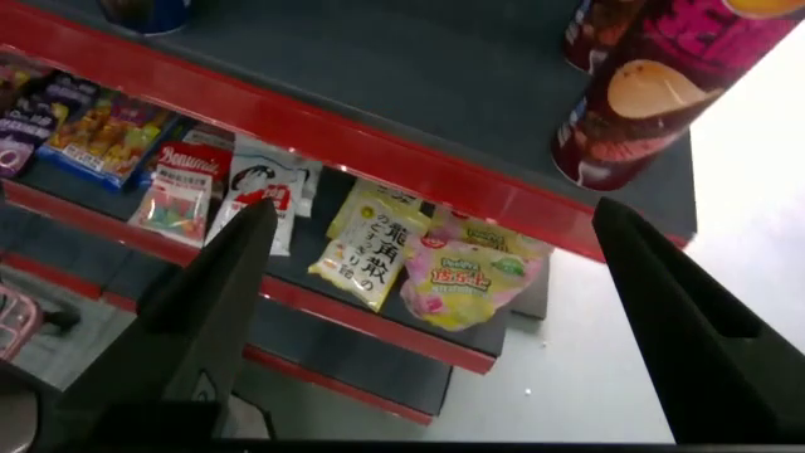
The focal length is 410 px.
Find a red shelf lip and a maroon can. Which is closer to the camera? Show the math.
Red shelf lip: pixel (155, 76), depth ≈ 31.4 cm
Maroon can: pixel (694, 43), depth ≈ 20.0 cm
Compare the depths: 20.0 < 31.4
Answer: maroon can
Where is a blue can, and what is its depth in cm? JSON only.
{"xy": [152, 23], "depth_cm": 29.8}
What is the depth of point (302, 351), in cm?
103.0
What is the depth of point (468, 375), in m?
1.140
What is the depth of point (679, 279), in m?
0.094
